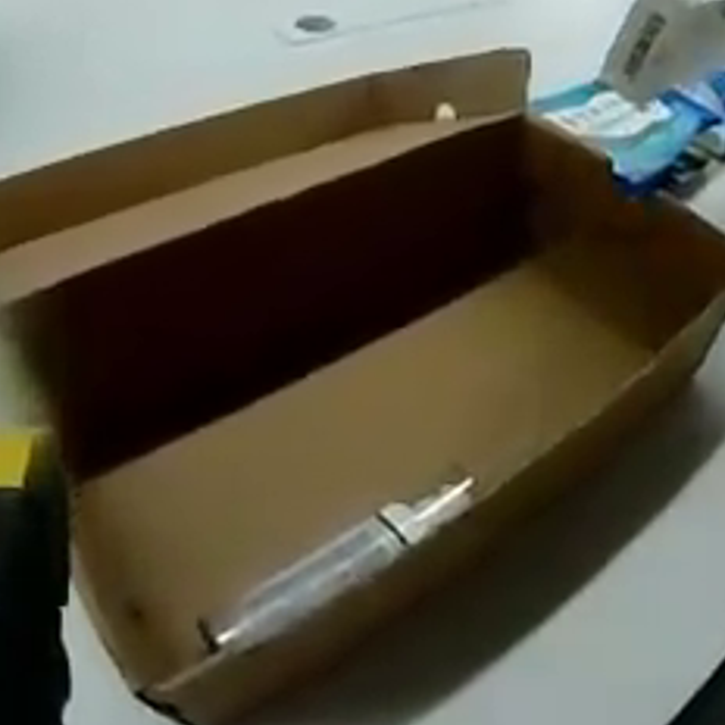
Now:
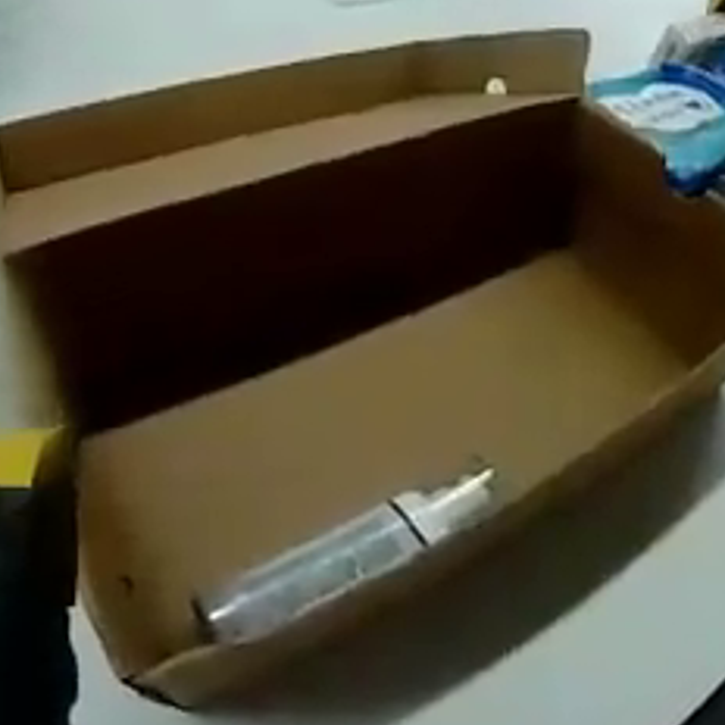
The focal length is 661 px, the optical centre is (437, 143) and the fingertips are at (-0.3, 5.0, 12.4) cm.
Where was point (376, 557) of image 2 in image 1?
[367, 565]
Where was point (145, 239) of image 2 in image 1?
[121, 285]
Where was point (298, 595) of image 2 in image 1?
[297, 605]
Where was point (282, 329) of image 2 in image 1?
[261, 360]
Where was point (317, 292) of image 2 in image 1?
[290, 322]
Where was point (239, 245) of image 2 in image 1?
[211, 282]
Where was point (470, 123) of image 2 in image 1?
[420, 148]
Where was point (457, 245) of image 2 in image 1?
[420, 265]
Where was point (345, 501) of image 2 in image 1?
[335, 516]
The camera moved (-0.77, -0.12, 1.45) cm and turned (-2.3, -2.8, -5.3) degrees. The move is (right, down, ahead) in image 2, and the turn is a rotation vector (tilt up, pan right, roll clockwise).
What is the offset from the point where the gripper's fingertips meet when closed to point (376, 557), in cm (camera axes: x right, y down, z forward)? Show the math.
In image 1: (367, 565)
Lens distortion: too large to triangulate
Estimated depth ≈ 19.1 cm
Right of the camera ≈ -2.1 cm
Down from the camera ≈ 14.0 cm
From the fingertips = (right, down, depth) − fingertips = (-2.1, 14.0, 19.1) − (-0.3, 5.0, 12.4) = (-1.8, 9.0, 6.7) cm
Between the fingers? no
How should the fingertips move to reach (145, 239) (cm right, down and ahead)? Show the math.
In image 1: (121, 285)
Lens distortion: too large to triangulate
Estimated depth ≈ 23.2 cm
Right of the camera ≈ -11.1 cm
Down from the camera ≈ 3.6 cm
From the fingertips = (right, down, depth) − fingertips = (-11.1, 3.6, 23.2) − (-0.3, 5.0, 12.4) = (-10.8, -1.4, 10.8) cm
Between the fingers? no
